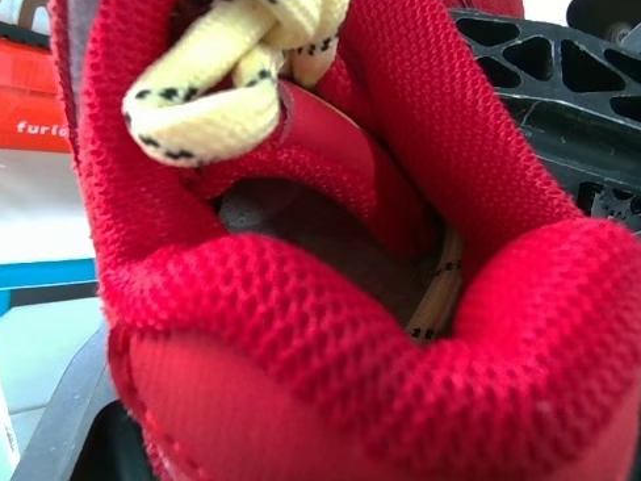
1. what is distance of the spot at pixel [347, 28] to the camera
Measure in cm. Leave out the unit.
6.0
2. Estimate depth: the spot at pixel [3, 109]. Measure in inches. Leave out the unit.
12.2
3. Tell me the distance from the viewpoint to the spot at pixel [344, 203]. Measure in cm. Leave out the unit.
6.4
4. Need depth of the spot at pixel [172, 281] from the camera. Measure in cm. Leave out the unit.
4.9
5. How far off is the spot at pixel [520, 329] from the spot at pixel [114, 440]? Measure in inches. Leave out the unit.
2.0
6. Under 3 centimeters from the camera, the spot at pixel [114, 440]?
no
